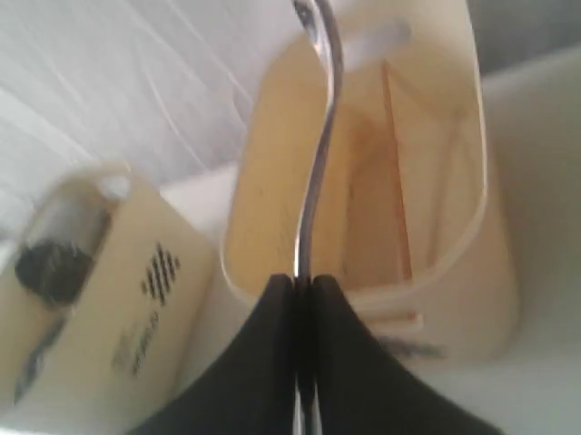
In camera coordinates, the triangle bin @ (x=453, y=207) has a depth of 16.0 inches.
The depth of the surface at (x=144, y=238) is 18.0 inches.
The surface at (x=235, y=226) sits 13.4 inches from the camera.
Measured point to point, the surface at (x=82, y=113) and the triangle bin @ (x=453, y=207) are 21.7 inches apart.
